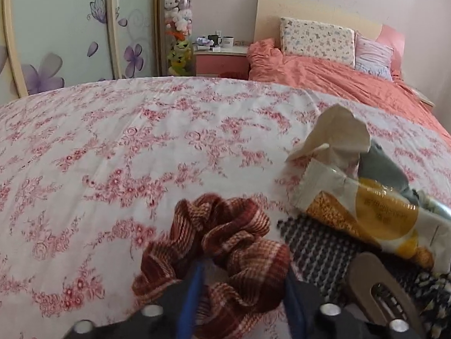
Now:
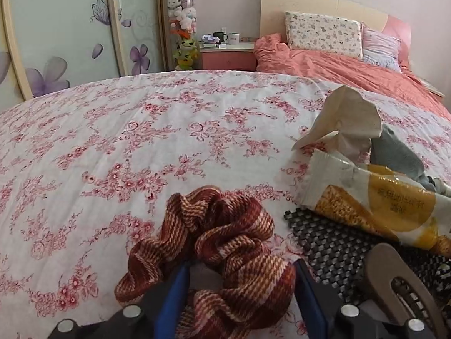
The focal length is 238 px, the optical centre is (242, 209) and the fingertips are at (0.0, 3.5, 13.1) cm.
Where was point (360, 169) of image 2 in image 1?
[350, 179]
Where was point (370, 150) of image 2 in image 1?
[358, 163]
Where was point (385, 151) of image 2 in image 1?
[372, 165]
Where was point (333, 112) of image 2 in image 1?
[325, 128]
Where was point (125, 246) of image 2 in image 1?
[129, 250]
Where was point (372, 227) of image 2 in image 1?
[357, 232]
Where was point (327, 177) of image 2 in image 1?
[319, 184]
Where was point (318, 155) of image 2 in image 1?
[313, 163]
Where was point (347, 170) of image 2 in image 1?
[338, 180]
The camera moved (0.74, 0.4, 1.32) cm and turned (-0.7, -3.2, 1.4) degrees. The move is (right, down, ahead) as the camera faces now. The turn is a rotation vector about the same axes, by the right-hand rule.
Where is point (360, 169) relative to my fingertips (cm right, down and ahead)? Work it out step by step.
Match in image 1: (350, 179)
Lens distortion: too large to triangulate
Depth ~ 14.4 cm
Right of the camera ~ 7.9 cm
Down from the camera ~ -2.7 cm
From the fingertips = (right, down, depth) - fingertips = (7.9, -2.7, 14.4) - (0.0, 3.5, 13.1) = (7.9, -6.2, 1.3) cm
Between the fingers? no
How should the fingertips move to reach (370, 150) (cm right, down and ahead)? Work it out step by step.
Match in image 1: (358, 163)
Lens distortion: too large to triangulate
Depth ~ 18.5 cm
Right of the camera ~ 11.5 cm
Down from the camera ~ -5.3 cm
From the fingertips = (right, down, depth) - fingertips = (11.5, -5.3, 18.5) - (0.0, 3.5, 13.1) = (11.5, -8.8, 5.4) cm
Between the fingers? no
